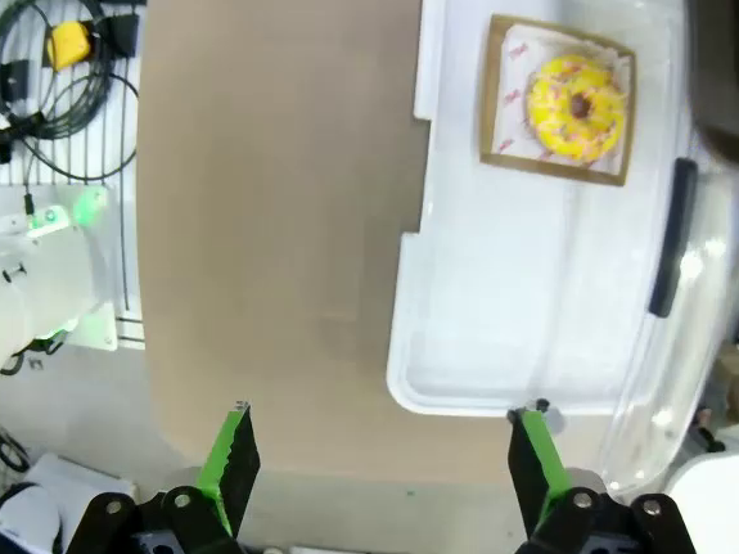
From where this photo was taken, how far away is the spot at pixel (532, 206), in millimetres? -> 407 millimetres
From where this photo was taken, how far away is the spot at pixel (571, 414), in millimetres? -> 453 millimetres
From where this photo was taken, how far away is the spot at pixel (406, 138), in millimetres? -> 397 millimetres
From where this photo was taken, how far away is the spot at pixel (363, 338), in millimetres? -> 454 millimetres
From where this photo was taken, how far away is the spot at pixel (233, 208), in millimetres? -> 415 millimetres
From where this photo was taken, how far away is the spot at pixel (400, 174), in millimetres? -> 407 millimetres
